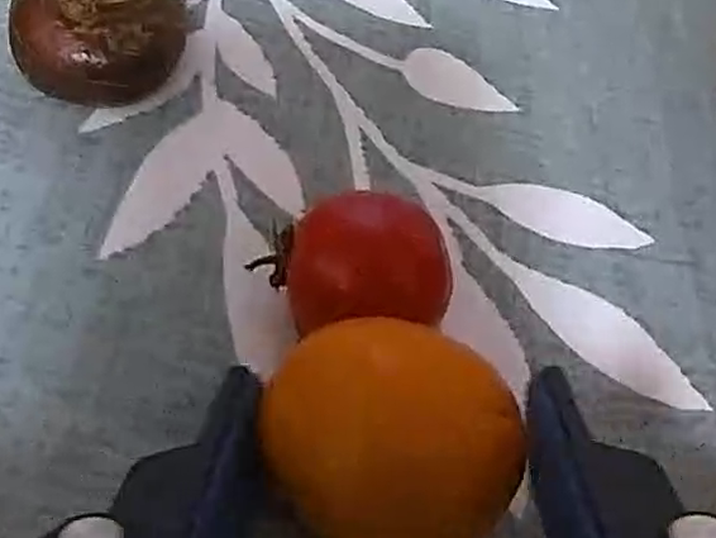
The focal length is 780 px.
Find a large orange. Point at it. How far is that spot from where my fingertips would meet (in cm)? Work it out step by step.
Where the fingertips would meet: pixel (388, 398), depth ≈ 13.1 cm
Large orange: pixel (386, 431), depth ≈ 9.8 cm
Forward = object depth - fingertip depth = 9.8 - 13.1 = -3.3 cm
Right of the fingertips ≈ 0.0 cm
Down from the fingertips ≈ -0.4 cm
Straight-line distance = √(forward² + right² + down²) = √((-3.3)² + 0.0² + (-0.4)²) = 3.3 cm
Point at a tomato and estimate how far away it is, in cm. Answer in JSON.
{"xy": [366, 253], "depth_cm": 12.7}
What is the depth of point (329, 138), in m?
0.169
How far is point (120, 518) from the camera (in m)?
0.083
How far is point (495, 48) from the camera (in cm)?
20.2
